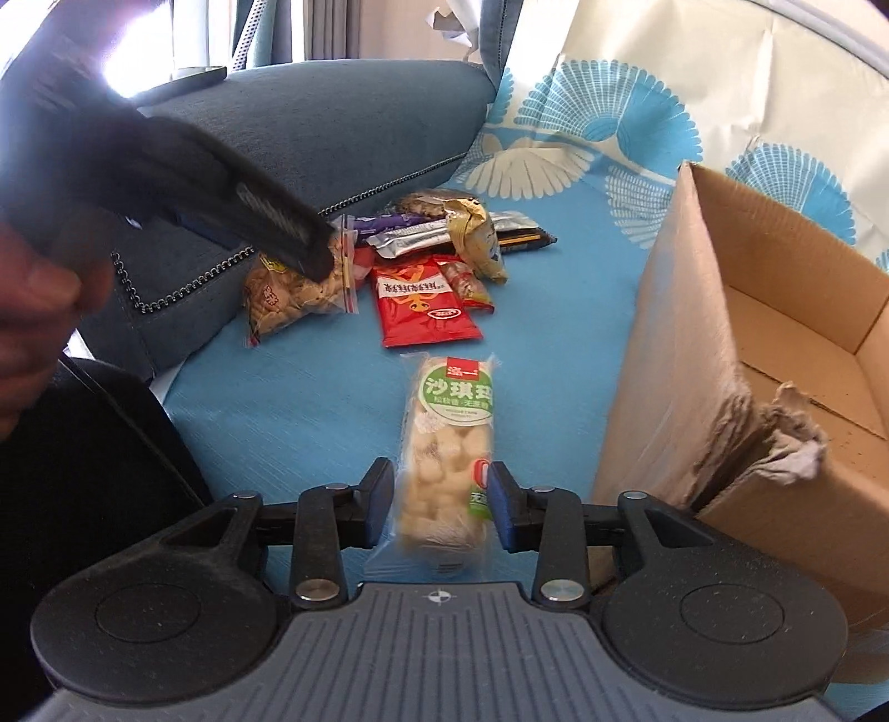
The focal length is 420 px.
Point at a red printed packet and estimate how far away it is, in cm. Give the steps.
Location: (418, 304)
Opposite edges: (378, 310), (458, 297)
Size in the image = √((458 - 378)² + (310 - 297)²) = 81 px
Real size ≈ 5.7 cm
Depth = focal length · real size / size in the image = 420 · 5.7 / 81 = 29.6 cm
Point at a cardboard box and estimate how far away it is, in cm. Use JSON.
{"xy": [754, 309], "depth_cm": 30.9}
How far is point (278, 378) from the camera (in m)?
0.236
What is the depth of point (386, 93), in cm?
34.9
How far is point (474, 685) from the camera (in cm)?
3.9
